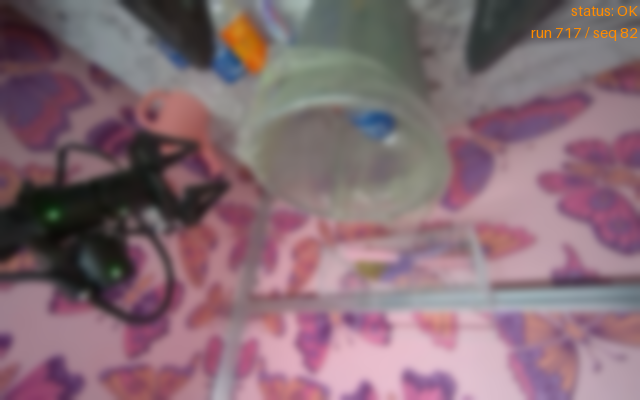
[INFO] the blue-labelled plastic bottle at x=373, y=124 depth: 41.0 cm
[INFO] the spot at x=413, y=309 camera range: 47.8 cm
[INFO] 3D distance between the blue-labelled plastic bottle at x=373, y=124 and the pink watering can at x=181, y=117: 46.3 cm
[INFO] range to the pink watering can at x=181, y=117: 62.8 cm
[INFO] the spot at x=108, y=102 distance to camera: 66.6 cm
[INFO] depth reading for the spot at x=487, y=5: 7.9 cm
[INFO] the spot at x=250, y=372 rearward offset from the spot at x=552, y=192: 27.3 cm
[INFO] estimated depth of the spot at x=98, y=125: 64.1 cm
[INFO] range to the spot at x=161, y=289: 67.6 cm
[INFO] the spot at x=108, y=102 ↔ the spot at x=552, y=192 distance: 98.4 cm
